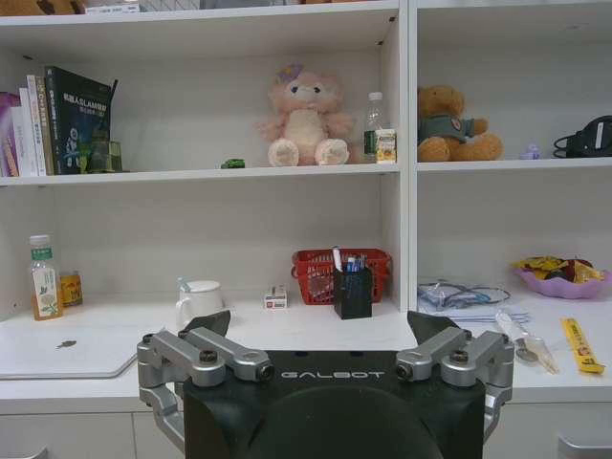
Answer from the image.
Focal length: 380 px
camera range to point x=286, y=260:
43.7 inches
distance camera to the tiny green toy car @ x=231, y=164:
33.8 inches
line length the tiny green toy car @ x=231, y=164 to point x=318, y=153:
8.0 inches
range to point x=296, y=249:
43.5 inches
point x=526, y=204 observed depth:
42.4 inches
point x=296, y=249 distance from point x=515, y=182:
26.0 inches
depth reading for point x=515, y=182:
42.1 inches
